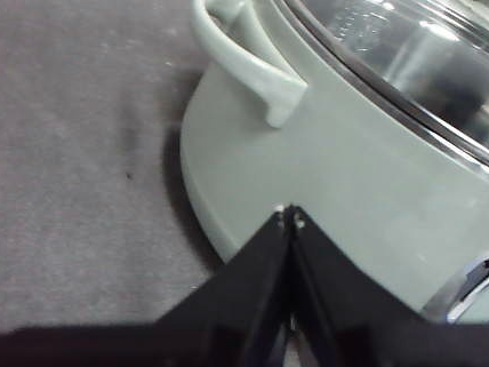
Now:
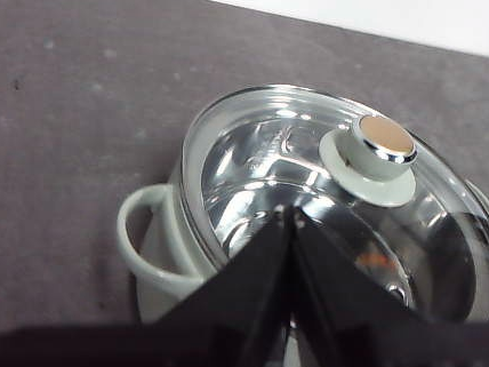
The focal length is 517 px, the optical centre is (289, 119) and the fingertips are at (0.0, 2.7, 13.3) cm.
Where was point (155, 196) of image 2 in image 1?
[231, 7]
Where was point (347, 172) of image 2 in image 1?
[477, 5]
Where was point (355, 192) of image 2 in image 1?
[488, 27]
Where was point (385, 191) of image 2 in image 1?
out of view
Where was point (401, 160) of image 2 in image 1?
out of view
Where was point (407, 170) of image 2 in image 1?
out of view
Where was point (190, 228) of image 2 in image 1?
[292, 26]
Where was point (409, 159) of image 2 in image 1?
out of view
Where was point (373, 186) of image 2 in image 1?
out of view
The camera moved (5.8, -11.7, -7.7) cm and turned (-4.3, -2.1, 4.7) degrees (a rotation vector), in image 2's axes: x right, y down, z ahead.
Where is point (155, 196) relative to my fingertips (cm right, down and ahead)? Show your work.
Match in image 1: (231, 7)
Lens distortion: small
Corrected for the turn = (231, 7) rotated by (4.3, 2.1, -4.7) degrees = (238, -29)
Shift in y = -29 - 196 = -225 px
Pixels from centre = -29 - 119 = -148 px
Depth = (focal length * move down - pixels from centre * move ahead) / shift = (517 * (-11.7) - (-148) * (-7.7)) / (-225) = (-6048.9 - 1139.6) / (-225) = -7188.5 / (-225) = 31.9 cm
Right of the camera = (x - centre x) * depth / focal length = (155 - 289) * 31.9 / 517 = -8.3 cm
Down from the camera = (y - centre y) * depth / focal length = (196 - 119) * 31.9 / 517 = 4.8 cm
From the fingertips = (right, down, depth) - fingertips = (-8.3, 4.8, 31.9) - (0.0, 2.7, 13.3) = (-8.3, 2.1, 18.6) cm
If I closed now, would that point be between the fingertips? no
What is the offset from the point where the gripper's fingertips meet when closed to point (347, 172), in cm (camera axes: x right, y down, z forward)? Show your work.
Match in image 1: (477, 5)
Lens distortion: small
Corrected for the turn = (477, 5) rotated by (4.3, 2.1, -4.7) degrees = (491, -55)
Shift in y = -55 - 172 = -227 px
Pixels from centre = -55 - 119 = -174 px
Depth = (focal length * move down - pixels from centre * move ahead) / shift = (517 * (-11.7) - (-174) * (-7.7)) / (-227) = (-6048.9 - 1339.8) / (-227) = -7388.7 / (-227) = 32.5 cm
Right of the camera = (x - centre x) * depth / focal length = (347 - 289) * 32.5 / 517 = 3.6 cm
Down from the camera = (y - centre y) * depth / focal length = (172 - 119) * 32.5 / 517 = 3.3 cm
From the fingertips = (right, down, depth) - fingertips = (3.6, 3.3, 32.5) - (0.0, 2.7, 13.3) = (3.6, 0.6, 19.2) cm
If I closed now, would that point be between the fingertips? no
